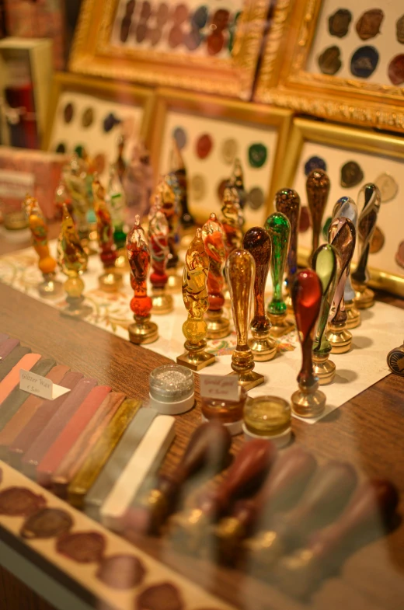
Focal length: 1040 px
depth to the wax seal at x=47, y=524 - 0.569 metres
depth to the spot at x=329, y=57 - 0.872 metres
depth to the price tag at x=40, y=385 - 0.672 metres
depth to the white wax stick at x=137, y=471 - 0.596 metres
depth to the spot at x=358, y=440 - 0.638 metres
depth to the spot at x=358, y=410 - 0.669 metres
depth of the spot at x=386, y=253 - 0.826 metres
